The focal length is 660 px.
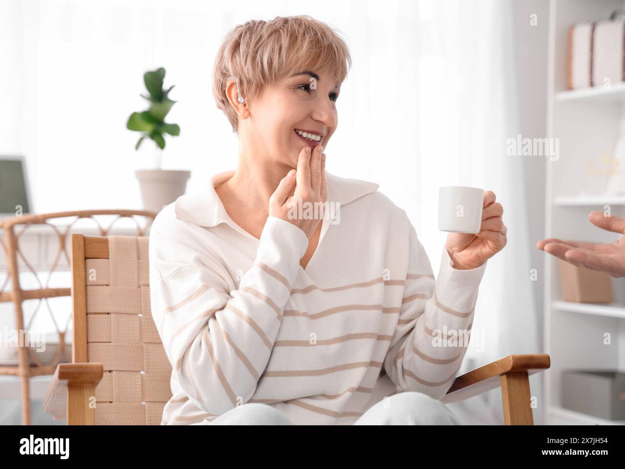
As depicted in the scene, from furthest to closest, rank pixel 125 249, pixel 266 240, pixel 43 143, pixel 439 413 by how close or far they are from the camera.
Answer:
pixel 43 143
pixel 125 249
pixel 266 240
pixel 439 413

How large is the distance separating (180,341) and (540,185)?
2.44 metres

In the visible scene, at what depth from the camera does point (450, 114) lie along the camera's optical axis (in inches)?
118

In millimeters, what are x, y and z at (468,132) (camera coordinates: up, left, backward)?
(462, -710, -3003)

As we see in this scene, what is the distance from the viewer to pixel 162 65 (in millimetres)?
2728

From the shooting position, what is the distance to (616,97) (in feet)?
8.89

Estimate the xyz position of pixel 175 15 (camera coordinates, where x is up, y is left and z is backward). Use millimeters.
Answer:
(903, 568, -2739)

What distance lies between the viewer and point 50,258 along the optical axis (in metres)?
2.16

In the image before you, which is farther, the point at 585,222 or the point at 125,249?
the point at 585,222

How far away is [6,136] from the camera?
8.54 feet

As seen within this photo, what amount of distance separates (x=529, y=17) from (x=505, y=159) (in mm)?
696

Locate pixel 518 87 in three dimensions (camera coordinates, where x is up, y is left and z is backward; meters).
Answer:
(0.69, -0.97, -3.10)

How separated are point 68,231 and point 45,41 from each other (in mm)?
931

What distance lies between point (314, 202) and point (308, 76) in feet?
0.83

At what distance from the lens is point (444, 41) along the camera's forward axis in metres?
2.99

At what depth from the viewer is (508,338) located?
2.97 meters

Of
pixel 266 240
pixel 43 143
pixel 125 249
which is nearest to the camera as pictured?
pixel 266 240

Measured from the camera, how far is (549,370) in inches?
109

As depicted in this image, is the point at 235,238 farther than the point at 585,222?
No

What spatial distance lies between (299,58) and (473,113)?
190 cm

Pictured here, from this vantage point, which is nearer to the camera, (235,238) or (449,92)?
(235,238)

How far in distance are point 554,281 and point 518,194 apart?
1.44 feet

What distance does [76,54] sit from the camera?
2.67 metres
